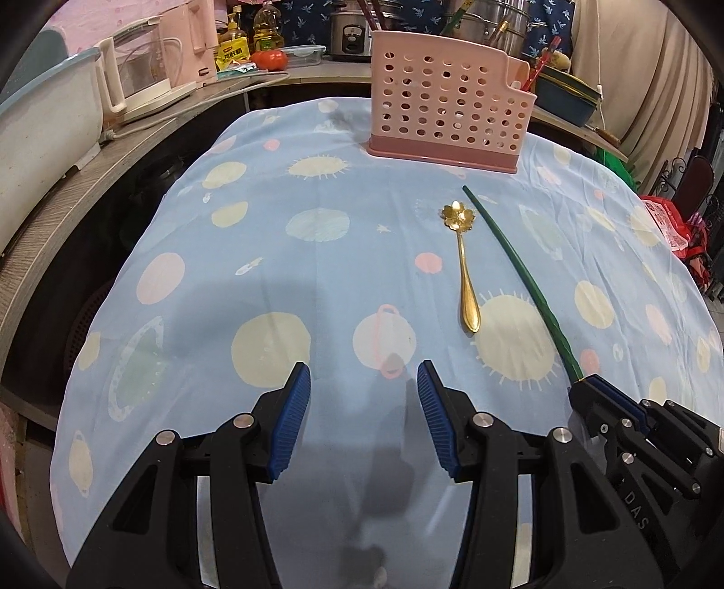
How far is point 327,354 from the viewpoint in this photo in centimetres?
14.5

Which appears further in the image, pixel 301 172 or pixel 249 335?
pixel 301 172

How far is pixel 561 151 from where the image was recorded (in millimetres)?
308

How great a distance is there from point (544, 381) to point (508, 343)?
34mm

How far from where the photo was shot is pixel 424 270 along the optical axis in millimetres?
182

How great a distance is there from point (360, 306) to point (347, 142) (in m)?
0.240

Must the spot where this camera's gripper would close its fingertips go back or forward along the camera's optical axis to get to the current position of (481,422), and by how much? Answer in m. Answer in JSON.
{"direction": "back", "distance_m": 0.057}

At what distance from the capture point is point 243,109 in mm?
521

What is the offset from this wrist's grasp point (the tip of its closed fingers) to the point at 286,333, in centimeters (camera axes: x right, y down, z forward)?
(-4.2, -1.3, 2.0)

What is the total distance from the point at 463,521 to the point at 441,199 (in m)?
0.238

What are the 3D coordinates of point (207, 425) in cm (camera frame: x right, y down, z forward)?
(-7.9, 6.7, 11.5)

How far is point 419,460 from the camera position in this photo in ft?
0.367

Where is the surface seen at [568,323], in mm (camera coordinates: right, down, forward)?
(146, 21, 158)

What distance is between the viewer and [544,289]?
175 mm

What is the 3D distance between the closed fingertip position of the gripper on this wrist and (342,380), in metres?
0.015

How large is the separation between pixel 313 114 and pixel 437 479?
0.426 meters

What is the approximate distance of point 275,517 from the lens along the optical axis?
0.091m

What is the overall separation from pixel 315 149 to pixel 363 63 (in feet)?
2.241

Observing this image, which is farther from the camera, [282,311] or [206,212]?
[206,212]

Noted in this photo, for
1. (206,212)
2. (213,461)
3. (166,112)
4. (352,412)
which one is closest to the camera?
(213,461)

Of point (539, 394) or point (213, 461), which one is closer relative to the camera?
point (213, 461)

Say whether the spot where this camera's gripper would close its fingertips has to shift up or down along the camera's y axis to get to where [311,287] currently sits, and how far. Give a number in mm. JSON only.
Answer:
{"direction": "up", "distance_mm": 39}

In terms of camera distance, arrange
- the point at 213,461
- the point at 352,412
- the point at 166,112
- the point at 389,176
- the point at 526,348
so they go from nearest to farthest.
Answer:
the point at 213,461, the point at 352,412, the point at 526,348, the point at 389,176, the point at 166,112

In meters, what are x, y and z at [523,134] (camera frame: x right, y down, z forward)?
(0.186, -0.184, 0.243)

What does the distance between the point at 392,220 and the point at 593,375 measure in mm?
185

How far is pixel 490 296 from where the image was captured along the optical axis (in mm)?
170

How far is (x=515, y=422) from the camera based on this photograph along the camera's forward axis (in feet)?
0.397
